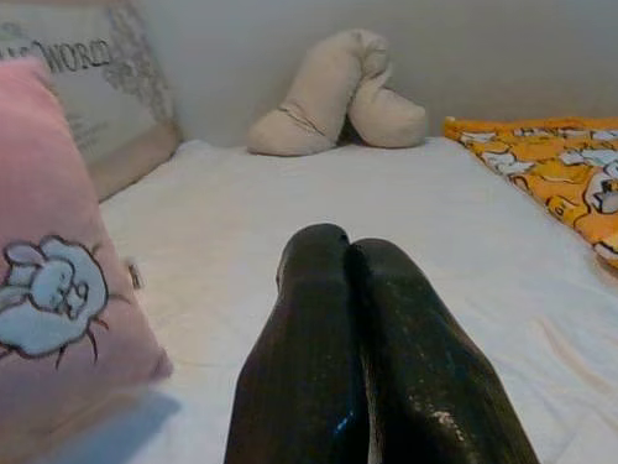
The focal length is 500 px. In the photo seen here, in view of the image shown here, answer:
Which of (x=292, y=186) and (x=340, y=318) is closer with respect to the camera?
(x=340, y=318)

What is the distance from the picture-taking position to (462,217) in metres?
0.793

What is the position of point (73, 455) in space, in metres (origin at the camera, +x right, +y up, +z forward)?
(-0.176, -0.167, 0.383)

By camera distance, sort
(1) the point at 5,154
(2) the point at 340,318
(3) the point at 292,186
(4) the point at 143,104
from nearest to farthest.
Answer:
(2) the point at 340,318
(1) the point at 5,154
(3) the point at 292,186
(4) the point at 143,104

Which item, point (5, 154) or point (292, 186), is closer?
point (5, 154)

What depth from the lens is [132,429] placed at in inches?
15.82

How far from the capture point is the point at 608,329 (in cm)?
49.0

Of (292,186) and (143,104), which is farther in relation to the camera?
(143,104)

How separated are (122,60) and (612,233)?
109.4 centimetres

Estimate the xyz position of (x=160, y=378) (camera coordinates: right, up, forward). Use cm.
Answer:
(-11.6, -11.3, 39.5)

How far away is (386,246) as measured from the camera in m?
0.091

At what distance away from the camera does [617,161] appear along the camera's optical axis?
100.1 cm

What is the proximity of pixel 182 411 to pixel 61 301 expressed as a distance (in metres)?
0.149

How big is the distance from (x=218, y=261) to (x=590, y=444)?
464 millimetres

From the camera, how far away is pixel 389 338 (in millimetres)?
68

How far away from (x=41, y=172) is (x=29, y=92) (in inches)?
3.06

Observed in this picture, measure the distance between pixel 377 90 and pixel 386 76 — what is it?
5.0 centimetres

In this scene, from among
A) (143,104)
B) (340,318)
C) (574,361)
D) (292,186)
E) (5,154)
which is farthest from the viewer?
(143,104)

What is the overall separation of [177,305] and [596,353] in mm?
426

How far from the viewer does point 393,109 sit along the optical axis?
1.243m

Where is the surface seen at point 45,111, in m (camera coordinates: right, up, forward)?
(-0.195, 0.089, 0.367)

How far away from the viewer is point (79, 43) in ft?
3.393

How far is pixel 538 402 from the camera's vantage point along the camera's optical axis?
0.408m
